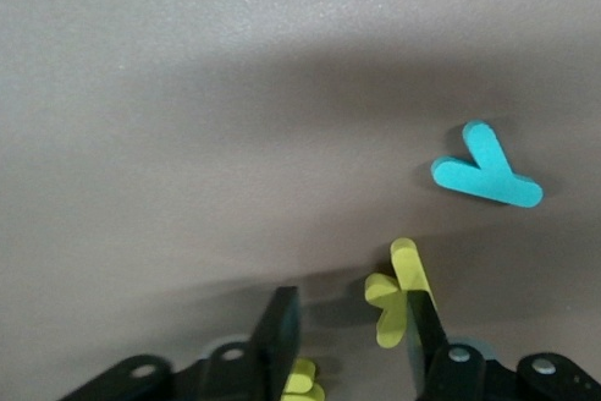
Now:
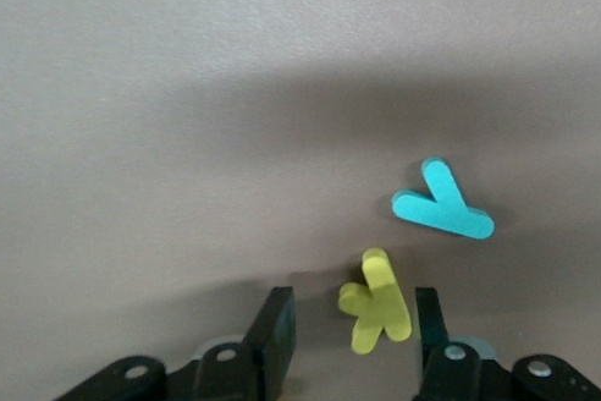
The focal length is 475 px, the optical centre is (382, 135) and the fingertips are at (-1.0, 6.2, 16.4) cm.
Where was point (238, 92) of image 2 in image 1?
[239, 72]
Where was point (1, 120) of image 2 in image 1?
out of view
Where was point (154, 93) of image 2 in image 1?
[148, 76]
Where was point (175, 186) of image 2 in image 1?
[183, 169]
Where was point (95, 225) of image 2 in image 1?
[98, 216]
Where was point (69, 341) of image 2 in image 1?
[77, 338]
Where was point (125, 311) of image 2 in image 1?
[134, 305]
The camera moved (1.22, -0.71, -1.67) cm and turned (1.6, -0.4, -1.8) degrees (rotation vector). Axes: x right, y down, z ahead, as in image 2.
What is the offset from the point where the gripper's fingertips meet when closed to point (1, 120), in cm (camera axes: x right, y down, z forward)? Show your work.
Same point in image 1: out of view, so can't triangulate
Depth ~ 15.4 cm
Right of the camera = (x - centre x) * depth / focal length = (1 - 382) * 15.4 / 475 = -12.4 cm
Down from the camera = (y - centre y) * depth / focal length = (120 - 135) * 15.4 / 475 = -0.5 cm
From the fingertips = (right, down, depth) - fingertips = (-12.4, -0.5, 15.4) - (-1.0, 6.2, 16.4) = (-11.4, -6.7, -1.0) cm
If I closed now, would that point be between the fingertips? no
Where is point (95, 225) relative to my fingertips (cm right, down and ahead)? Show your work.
Same point in image 1: (98, 216)
Lens distortion: small
With the camera's turn undone = (98, 216) rotated by (-1.6, 0.4, 1.8) degrees = (98, 220)
Shift in y = 220 - 225 = -5 px, too small to triangulate
Depth ~ 16.1 cm
Right of the camera = (x - centre x) * depth / focal length = (95 - 382) * 16.1 / 475 = -9.7 cm
Down from the camera = (y - centre y) * depth / focal length = (225 - 135) * 16.1 / 475 = 3.1 cm
From the fingertips = (right, down, depth) - fingertips = (-9.7, 3.1, 16.1) - (-1.0, 6.2, 16.4) = (-8.7, -3.1, -0.3) cm
If I closed now, would that point be between the fingertips? no
